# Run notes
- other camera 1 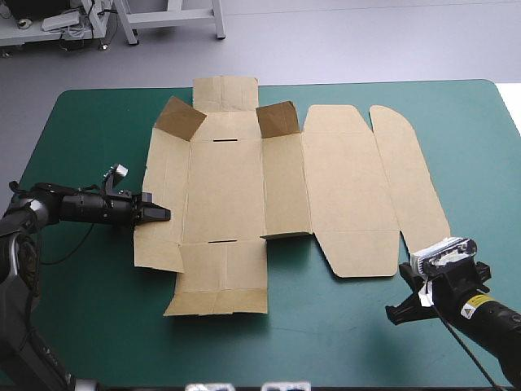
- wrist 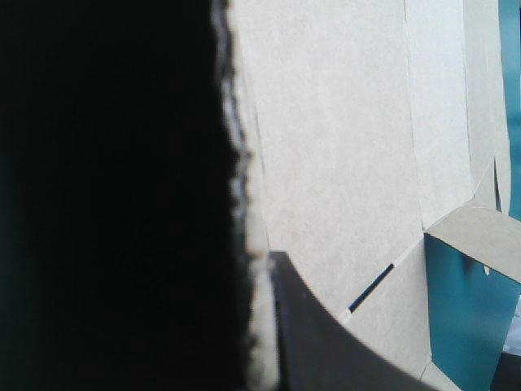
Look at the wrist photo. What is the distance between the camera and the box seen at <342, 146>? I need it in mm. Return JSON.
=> {"value_mm": 202}
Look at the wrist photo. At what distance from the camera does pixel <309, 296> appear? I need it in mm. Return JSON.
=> {"value_mm": 90}
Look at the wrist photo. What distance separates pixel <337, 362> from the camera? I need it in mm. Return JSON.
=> {"value_mm": 65}
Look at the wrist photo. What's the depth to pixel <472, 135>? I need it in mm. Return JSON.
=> {"value_mm": 406}
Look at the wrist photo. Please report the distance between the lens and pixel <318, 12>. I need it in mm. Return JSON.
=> {"value_mm": 181}
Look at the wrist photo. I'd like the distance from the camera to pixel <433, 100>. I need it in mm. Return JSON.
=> {"value_mm": 311}
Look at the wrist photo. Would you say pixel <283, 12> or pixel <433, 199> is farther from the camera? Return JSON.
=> {"value": "pixel <433, 199>"}
